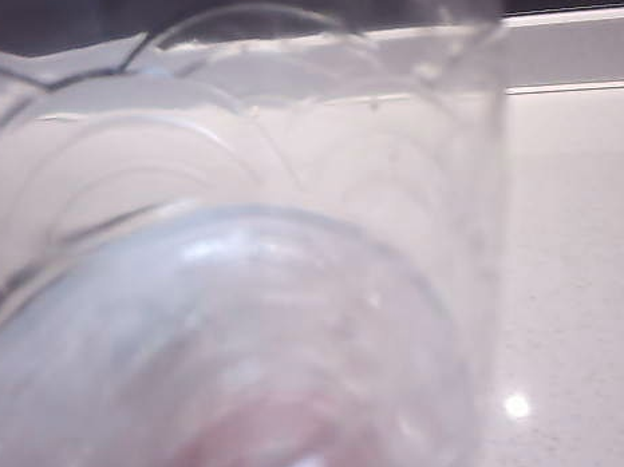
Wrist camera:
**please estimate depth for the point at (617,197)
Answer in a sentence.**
That's 13.3 inches.

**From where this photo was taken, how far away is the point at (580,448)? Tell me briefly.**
8.0 inches, roughly.

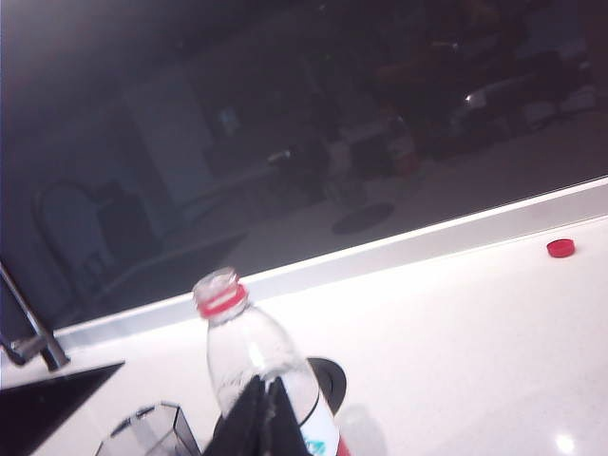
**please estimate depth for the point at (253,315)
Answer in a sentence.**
That's 10.8 inches.

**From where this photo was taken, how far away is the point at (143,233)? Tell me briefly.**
35.1 inches, roughly.

